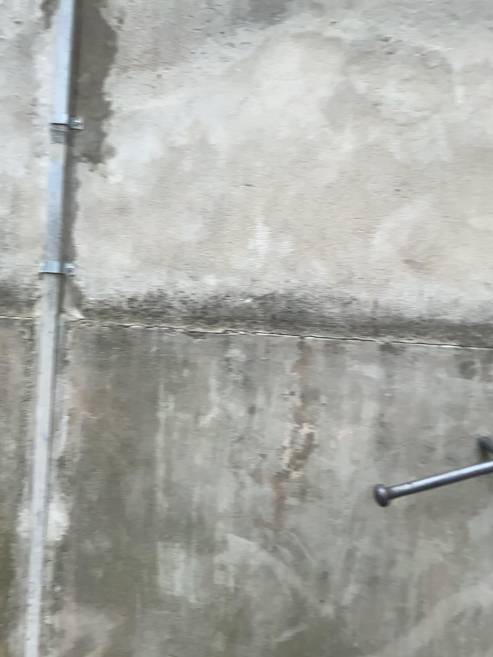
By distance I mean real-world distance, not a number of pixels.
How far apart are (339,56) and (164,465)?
46.9 inches

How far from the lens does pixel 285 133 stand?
1.47 metres

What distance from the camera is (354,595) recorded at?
1473 mm

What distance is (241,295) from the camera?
1.47 meters

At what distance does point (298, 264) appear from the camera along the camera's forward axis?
147 centimetres

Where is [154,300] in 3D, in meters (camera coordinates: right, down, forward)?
(-0.25, -0.08, 1.47)

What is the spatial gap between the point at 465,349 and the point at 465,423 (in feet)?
0.65

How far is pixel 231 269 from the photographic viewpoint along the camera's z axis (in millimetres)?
1476

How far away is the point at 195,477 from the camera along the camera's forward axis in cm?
147

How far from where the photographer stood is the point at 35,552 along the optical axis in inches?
58.5

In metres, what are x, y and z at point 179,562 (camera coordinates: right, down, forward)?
(-0.18, 0.63, 1.48)

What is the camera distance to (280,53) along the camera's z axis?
57.4 inches

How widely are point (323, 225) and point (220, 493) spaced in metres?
0.77

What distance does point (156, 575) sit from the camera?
148 centimetres

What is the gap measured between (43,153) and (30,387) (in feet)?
2.06

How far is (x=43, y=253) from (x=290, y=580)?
1.10m

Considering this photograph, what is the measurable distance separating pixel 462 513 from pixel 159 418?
85 cm

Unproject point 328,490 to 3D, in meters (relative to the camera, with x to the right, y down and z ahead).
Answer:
(0.22, 0.43, 1.46)
